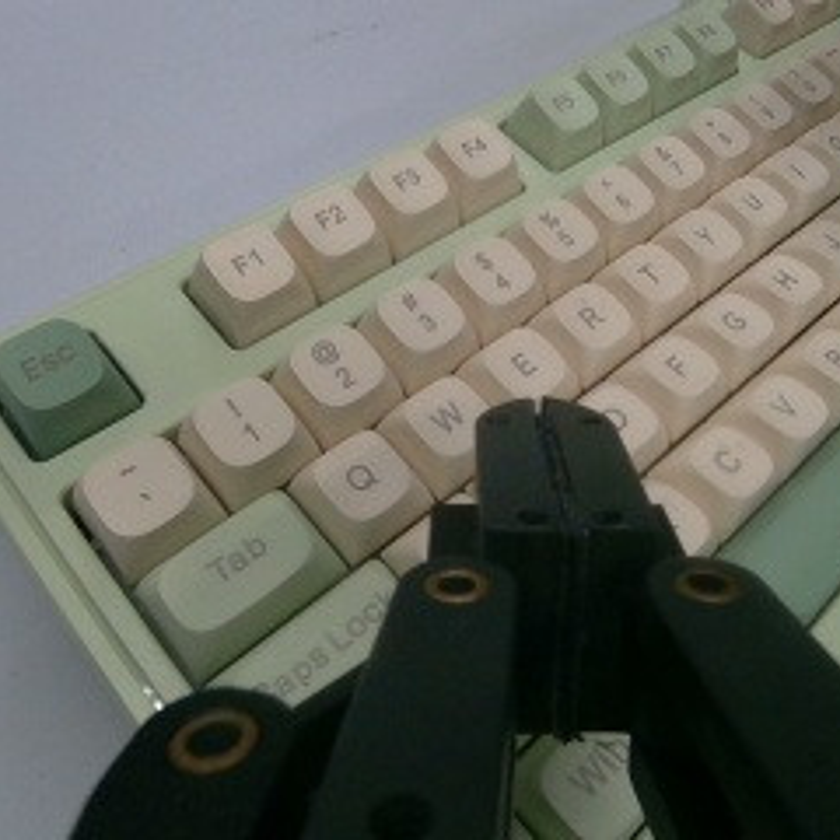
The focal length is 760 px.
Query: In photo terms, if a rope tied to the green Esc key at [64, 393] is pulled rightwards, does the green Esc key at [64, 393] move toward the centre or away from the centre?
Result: toward the centre
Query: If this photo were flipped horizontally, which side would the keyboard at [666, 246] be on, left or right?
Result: left
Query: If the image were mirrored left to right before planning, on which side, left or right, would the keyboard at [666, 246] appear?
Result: left
